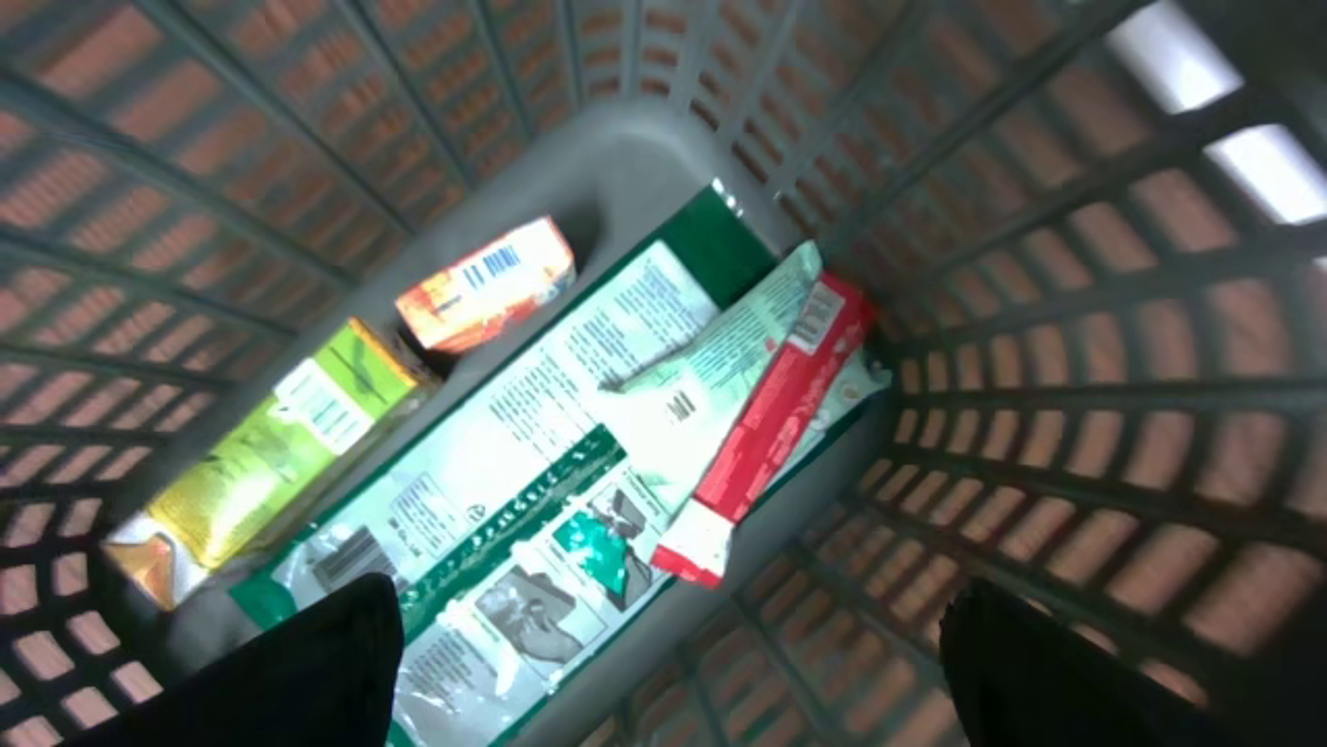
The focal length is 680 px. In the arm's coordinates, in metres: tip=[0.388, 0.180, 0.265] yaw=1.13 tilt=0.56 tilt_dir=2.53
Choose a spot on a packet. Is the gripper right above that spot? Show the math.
Packet: pixel (218, 517)
Going straight down, the gripper lands at: (614, 490)
Offset right in the image ≈ -0.157 m
Offset up in the image ≈ -0.010 m
Image right, in the arm's axes = (cos(yaw), sin(yaw)) = (cos(1.13), sin(1.13)) = (0.427, 0.904)
Image up, in the arm's axes = (-sin(yaw), cos(yaw)) = (-0.904, 0.427)
Move = offset right × image right + offset up × image up = -0.157 × (0.427, 0.904) + (-0.010) × (-0.904, 0.427) = (-0.058, -0.146) m
Goal = tip + move = (0.388, 0.180) + (-0.058, -0.146) = (0.330, 0.034) m
Distance to move = √((-0.058)² + (-0.146)²) = 0.157 m
Lined up (within 0.02 m)? 0.157 ≥ 0.02, so no
